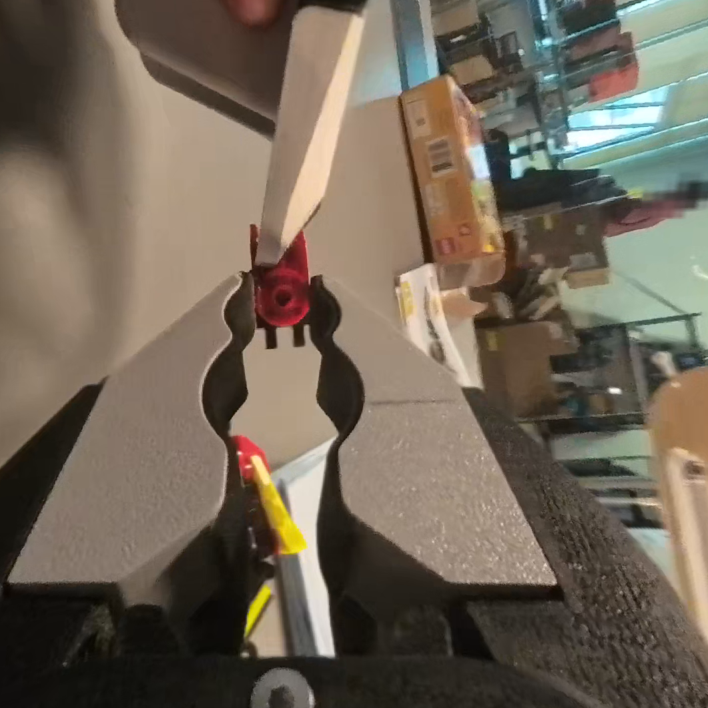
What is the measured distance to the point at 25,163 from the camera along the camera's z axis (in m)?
0.131

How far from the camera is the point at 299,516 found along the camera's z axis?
0.222 meters

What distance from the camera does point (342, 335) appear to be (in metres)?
0.109

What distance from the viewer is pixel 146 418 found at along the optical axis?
0.085 metres

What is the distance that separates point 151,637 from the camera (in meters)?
0.057

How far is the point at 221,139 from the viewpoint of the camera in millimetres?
217

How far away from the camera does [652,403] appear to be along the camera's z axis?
449 mm
